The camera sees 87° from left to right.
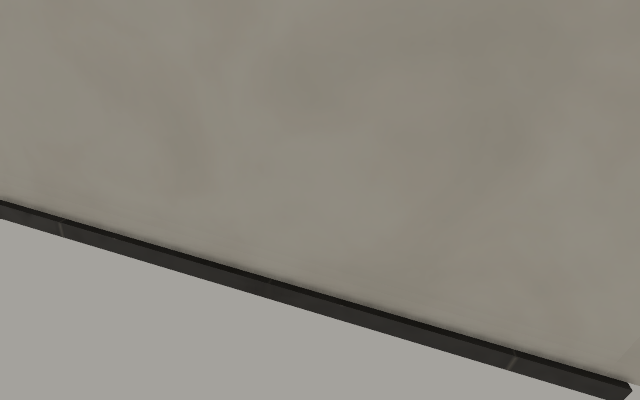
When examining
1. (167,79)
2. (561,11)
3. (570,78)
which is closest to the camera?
(561,11)

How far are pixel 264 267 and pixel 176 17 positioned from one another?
0.570m

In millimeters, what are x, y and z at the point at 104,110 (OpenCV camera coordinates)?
(-479, -199, 754)

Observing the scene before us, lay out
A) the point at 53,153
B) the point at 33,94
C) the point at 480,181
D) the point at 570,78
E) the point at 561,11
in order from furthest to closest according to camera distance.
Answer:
the point at 53,153, the point at 33,94, the point at 480,181, the point at 570,78, the point at 561,11

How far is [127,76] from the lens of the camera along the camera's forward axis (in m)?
0.705

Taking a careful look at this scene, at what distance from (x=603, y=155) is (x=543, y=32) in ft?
0.771

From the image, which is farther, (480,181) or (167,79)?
(167,79)

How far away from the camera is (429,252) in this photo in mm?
730

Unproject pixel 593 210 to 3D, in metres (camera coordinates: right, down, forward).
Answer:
(0.499, 0.019, 0.618)

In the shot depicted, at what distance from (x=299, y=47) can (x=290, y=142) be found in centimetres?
17.8

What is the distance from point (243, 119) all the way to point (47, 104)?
1.585 feet

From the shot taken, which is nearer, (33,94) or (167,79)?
(167,79)

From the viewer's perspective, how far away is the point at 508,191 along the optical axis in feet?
2.089

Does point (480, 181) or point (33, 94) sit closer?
point (480, 181)

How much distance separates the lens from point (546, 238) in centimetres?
66.0

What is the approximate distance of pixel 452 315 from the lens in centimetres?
79.0

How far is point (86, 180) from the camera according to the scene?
33.69 inches

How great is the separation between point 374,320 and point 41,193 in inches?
36.93

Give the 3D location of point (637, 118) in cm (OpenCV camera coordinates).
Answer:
(50.7, -13.0, 54.2)

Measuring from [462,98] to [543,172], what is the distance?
201mm

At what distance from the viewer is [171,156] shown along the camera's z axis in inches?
30.24

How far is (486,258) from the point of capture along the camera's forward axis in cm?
70.7

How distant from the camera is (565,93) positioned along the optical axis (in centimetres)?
54.8
